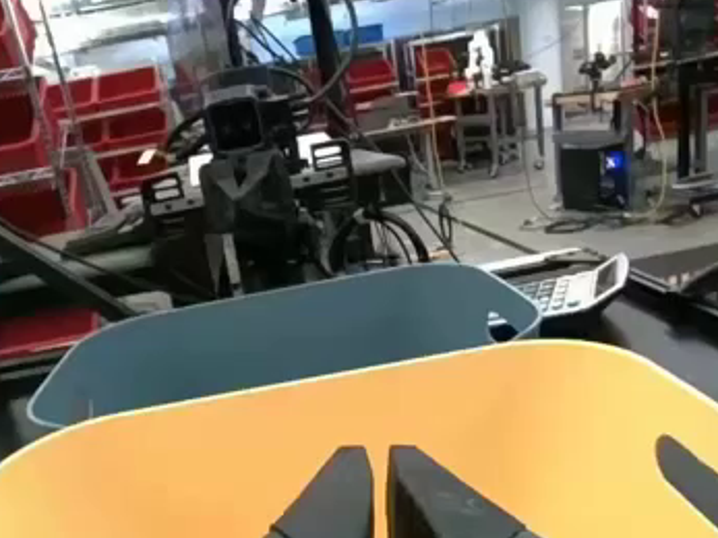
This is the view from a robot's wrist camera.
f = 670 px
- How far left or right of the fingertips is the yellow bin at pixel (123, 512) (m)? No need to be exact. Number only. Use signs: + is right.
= -0.09
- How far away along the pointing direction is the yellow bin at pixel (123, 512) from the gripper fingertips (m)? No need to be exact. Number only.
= 0.17
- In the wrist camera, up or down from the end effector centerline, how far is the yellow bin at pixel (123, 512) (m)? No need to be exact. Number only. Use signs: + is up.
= -0.12
